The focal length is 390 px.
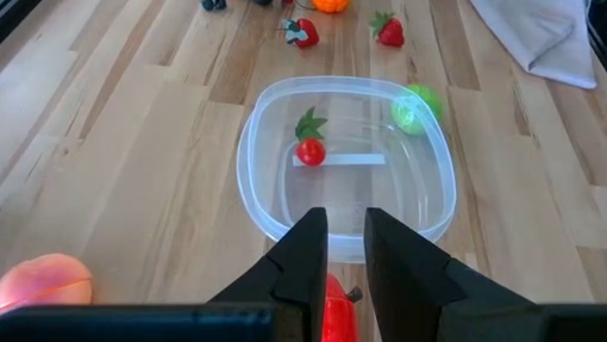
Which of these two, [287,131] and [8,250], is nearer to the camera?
[8,250]

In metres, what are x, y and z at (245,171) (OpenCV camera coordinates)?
(-0.051, 0.000, 0.346)

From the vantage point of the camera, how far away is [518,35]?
1.584ft

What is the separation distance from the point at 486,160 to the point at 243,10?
0.343 m

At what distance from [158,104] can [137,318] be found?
1.251ft

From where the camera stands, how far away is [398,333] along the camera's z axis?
3.08 inches

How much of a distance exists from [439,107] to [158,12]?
1.161 ft

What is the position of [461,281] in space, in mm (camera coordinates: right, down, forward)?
(27, 19, 65)

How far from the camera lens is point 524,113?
1.372 feet

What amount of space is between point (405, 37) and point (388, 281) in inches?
18.10

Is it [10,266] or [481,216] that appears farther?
[481,216]

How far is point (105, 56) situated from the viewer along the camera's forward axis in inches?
16.54

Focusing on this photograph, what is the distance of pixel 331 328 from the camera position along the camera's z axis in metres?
0.247

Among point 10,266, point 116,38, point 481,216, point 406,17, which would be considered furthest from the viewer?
point 406,17

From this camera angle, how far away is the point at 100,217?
31.2 centimetres

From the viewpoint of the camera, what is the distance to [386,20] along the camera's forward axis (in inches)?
18.32

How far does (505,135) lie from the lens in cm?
39.8

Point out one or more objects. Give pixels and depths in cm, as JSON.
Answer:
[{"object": "red fruit", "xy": [338, 327], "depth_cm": 24.9}]
